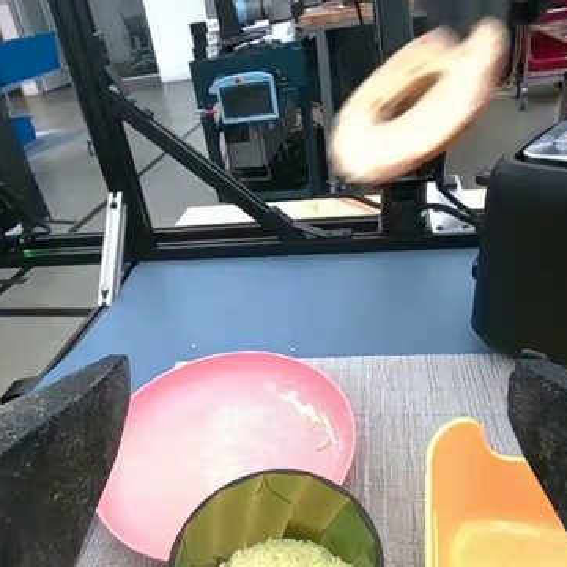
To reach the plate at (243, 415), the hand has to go left.
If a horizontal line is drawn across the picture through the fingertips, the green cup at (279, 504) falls below it.
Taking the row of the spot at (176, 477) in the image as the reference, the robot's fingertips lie above it.
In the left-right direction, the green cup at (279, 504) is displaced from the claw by 4 millimetres to the left.
